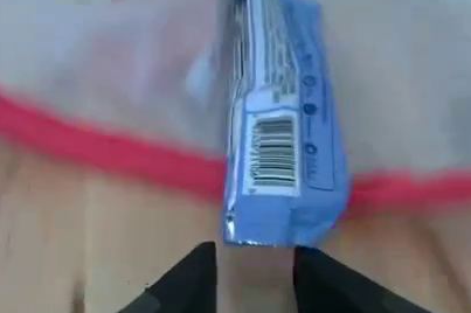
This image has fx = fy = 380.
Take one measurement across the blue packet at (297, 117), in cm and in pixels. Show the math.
Actual size ≈ 3.0 cm
Opposite edges: (230, 114), (336, 119)
Size in the image = √((336 − 230)² + (119 − 114)²) = 106 px
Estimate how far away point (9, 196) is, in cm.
13.0
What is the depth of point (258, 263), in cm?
11.6
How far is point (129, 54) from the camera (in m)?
0.16
